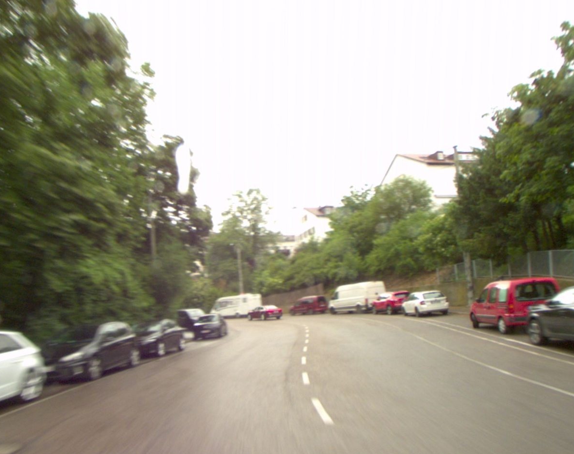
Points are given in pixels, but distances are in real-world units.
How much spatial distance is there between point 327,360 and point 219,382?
3.93 metres

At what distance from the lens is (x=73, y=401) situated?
7683 millimetres

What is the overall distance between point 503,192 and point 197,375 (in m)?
18.1

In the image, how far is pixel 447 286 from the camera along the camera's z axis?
33885 millimetres

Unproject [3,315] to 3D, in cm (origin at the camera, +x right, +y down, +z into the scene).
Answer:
(-1134, 336, 1553)

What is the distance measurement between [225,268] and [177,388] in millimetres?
68859

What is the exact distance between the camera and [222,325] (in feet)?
87.2

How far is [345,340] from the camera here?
17.8 metres

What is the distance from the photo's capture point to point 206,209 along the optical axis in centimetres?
3253

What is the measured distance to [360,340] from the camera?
57.5 ft

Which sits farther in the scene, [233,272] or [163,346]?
[233,272]

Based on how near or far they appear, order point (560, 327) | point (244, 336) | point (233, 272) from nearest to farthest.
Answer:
1. point (560, 327)
2. point (244, 336)
3. point (233, 272)

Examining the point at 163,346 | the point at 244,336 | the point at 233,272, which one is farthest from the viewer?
the point at 233,272

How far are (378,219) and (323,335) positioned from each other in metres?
31.1

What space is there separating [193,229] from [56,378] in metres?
27.2

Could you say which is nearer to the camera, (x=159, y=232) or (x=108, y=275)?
(x=108, y=275)

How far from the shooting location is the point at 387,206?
1996 inches

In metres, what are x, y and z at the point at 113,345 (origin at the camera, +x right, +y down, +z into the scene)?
(-4.67, 3.10, 10.79)

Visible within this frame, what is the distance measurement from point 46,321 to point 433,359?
45.5 feet

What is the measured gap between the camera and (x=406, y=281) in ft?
136

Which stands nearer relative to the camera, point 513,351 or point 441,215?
point 513,351

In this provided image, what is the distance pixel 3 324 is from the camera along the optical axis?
51.3ft

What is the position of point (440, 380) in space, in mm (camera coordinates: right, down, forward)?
(3039, 3133, 9199)
